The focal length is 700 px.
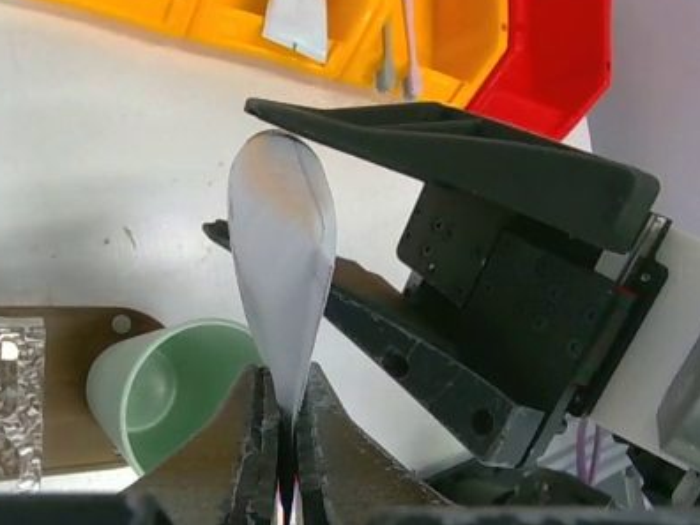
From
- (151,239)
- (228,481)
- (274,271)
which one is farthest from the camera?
(151,239)

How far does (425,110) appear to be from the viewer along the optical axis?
0.257 meters

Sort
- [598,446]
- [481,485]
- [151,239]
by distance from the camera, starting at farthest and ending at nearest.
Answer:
[598,446] → [481,485] → [151,239]

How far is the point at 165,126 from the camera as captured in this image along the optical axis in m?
0.471

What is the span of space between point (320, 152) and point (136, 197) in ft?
0.499

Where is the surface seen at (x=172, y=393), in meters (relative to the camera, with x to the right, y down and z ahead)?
(-0.114, 0.084, 0.433)

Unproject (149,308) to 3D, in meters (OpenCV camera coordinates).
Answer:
(-0.135, 0.031, 0.456)

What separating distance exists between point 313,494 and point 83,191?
40.4cm

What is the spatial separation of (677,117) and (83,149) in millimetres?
560

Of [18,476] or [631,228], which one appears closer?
[631,228]

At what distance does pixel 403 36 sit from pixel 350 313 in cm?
37.6

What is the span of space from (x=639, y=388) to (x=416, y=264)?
0.310 ft

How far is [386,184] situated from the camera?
0.576 meters

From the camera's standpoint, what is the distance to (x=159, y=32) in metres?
0.447

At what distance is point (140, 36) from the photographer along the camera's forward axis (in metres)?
0.465

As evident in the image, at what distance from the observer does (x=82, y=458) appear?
400mm

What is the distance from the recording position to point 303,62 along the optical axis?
1.639 ft

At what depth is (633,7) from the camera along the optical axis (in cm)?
71.7

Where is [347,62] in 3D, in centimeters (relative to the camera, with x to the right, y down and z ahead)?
(-0.3, -14.6, 51.5)

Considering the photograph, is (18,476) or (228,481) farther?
(18,476)

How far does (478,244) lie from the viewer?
9.30 inches

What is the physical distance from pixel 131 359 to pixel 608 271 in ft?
0.693

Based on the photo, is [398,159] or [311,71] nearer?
[398,159]
